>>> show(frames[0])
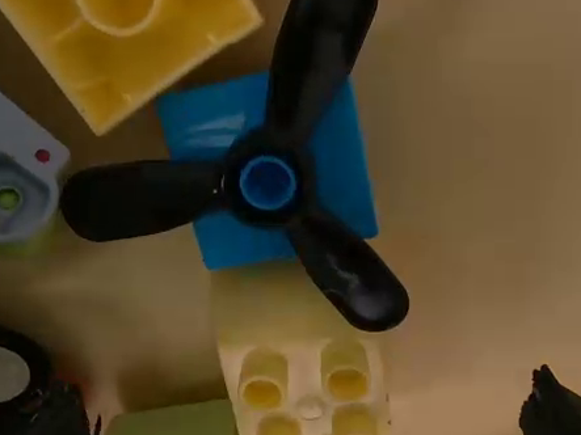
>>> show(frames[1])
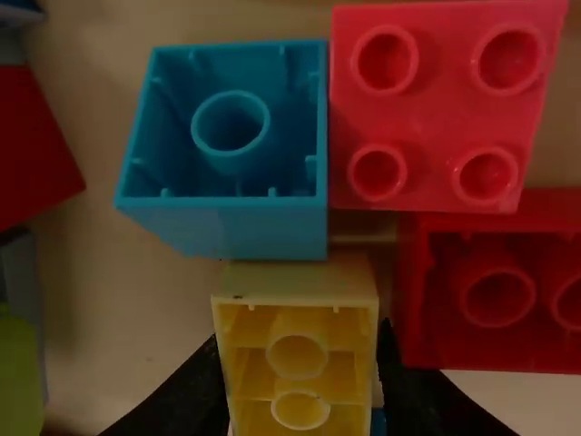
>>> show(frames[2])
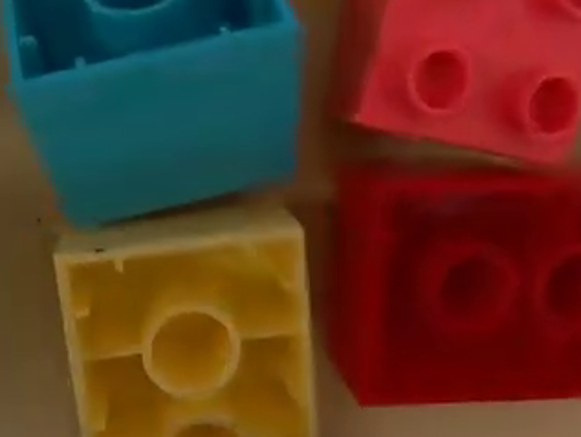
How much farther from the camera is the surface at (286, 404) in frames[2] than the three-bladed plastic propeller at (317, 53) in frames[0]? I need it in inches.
1.0 inches
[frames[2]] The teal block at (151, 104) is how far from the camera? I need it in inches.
Approximately 3.3 inches
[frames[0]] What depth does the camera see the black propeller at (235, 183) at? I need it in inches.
Approximately 3.3 inches
